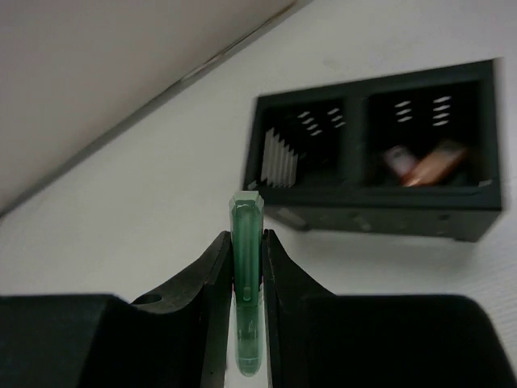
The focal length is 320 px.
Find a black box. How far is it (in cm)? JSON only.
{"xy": [318, 171], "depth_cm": 36.7}
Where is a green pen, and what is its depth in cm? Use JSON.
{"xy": [246, 204], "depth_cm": 13.9}
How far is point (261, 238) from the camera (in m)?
0.133
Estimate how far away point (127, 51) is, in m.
0.499
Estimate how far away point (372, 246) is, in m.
0.338
